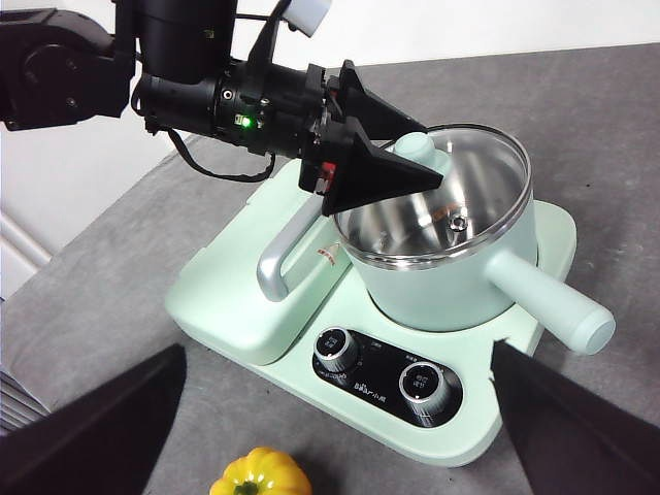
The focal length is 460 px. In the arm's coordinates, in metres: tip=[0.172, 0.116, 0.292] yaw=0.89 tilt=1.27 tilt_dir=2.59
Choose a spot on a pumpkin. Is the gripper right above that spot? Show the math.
Pumpkin: at (260, 476)
Where the gripper would land: below the picture
Gap right in the picture: about -0.154 m
Gap up in the picture: about 0.084 m
Picture right, in the arm's axes = (cos(yaw), sin(yaw)) = (cos(0.89), sin(0.89)) = (0.629, 0.777)
Picture up, in the arm's axes = (-sin(yaw), cos(yaw)) = (-0.777, 0.629)
Move = gap right * picture right + gap up * picture up = -0.154 * (0.629, 0.777) + 0.084 * (-0.777, 0.629) = (-0.162, -0.067) m
Target = tip + move = (0.172, 0.116) + (-0.162, -0.067) = (0.010, 0.049) m
Length of the move = sqrt((-0.162)^2 + (-0.067)^2) = 0.175 m
Lined up (within 0.02 m)? 0.175 >= 0.02, so no
